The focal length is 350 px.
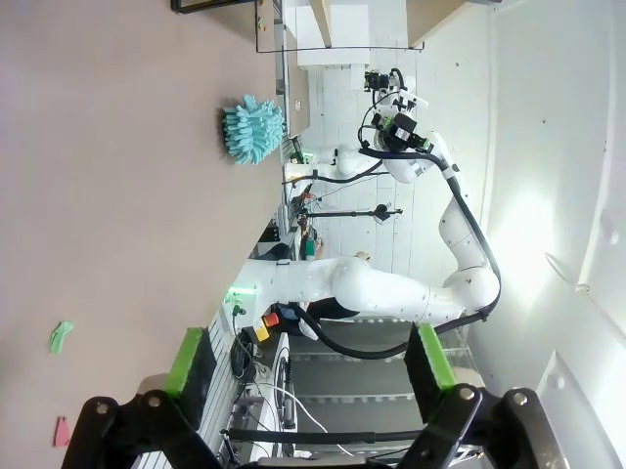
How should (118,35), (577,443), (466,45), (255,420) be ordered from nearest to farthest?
(118,35)
(255,420)
(577,443)
(466,45)

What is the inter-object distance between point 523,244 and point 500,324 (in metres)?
0.972

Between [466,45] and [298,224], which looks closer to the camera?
[298,224]

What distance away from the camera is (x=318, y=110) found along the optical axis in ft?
10.354

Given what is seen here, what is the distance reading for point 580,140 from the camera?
2085 millimetres

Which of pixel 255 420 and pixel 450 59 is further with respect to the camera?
pixel 450 59

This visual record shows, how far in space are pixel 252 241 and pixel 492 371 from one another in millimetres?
3893

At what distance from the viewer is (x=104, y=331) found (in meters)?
0.235

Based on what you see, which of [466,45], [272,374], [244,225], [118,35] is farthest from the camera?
[466,45]

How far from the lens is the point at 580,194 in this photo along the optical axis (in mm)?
2160

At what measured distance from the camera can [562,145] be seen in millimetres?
2309

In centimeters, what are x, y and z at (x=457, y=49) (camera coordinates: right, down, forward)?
(144.0, -190.1, 298.2)

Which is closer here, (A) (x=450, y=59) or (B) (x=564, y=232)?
(B) (x=564, y=232)

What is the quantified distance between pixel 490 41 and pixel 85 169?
3910 mm

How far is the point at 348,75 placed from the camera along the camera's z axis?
3.018m

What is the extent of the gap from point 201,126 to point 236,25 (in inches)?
9.97

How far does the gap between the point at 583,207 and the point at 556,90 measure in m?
1.004

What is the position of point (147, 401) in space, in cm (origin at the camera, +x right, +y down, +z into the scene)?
(-4.9, 4.8, 9.0)

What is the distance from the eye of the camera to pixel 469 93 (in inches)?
124.05

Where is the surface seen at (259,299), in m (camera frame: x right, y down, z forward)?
(-0.135, 0.152, 0.886)

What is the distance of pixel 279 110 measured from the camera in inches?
23.56

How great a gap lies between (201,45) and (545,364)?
3395 millimetres

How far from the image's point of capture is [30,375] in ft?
0.497
